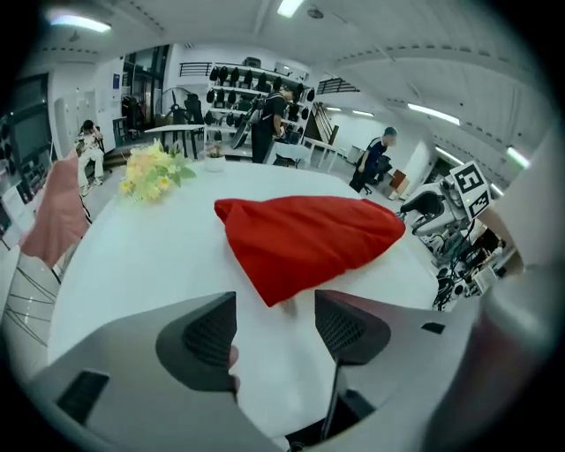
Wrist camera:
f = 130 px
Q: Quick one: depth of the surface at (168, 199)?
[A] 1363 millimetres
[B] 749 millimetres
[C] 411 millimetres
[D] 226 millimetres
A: D
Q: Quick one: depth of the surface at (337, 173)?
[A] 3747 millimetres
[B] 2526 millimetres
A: A
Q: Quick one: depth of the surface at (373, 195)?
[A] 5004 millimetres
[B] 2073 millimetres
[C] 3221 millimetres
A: C
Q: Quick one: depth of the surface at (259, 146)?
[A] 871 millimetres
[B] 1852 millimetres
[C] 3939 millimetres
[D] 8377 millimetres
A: B
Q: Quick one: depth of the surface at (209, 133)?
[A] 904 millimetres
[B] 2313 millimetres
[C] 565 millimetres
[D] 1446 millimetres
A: B
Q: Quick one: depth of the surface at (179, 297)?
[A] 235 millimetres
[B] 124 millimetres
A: B
